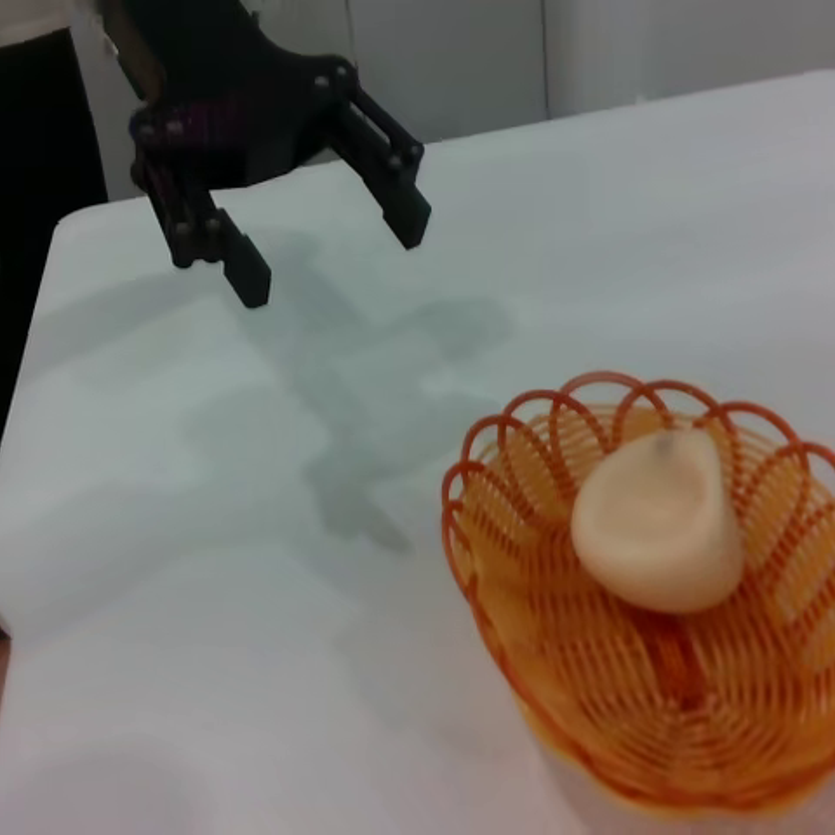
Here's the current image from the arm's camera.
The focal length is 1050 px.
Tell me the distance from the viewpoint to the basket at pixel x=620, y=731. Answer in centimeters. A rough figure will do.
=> Maybe 33cm.
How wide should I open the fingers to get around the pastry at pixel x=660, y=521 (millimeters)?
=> My estimate is 54mm.
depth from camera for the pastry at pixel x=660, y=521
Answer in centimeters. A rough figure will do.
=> 35cm.
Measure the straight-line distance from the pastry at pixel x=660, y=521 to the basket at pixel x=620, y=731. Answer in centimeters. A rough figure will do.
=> 7cm
